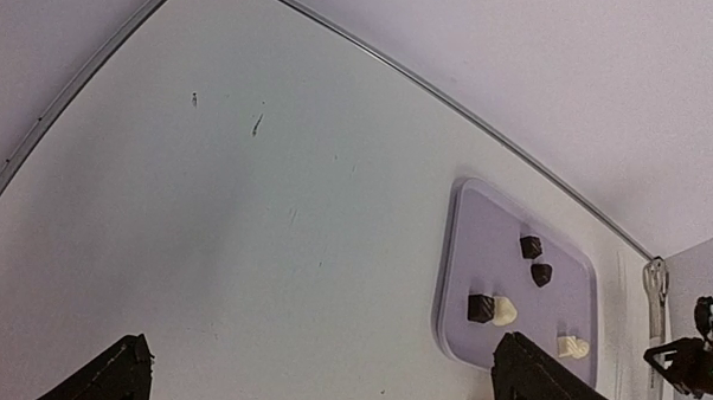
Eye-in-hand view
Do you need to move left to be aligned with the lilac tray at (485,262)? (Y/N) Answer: N.
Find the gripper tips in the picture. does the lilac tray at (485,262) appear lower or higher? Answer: Higher.
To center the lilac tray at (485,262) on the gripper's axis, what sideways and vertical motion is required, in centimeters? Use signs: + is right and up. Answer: (18.1, -19.6)
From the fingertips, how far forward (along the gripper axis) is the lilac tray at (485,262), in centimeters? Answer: 26.5
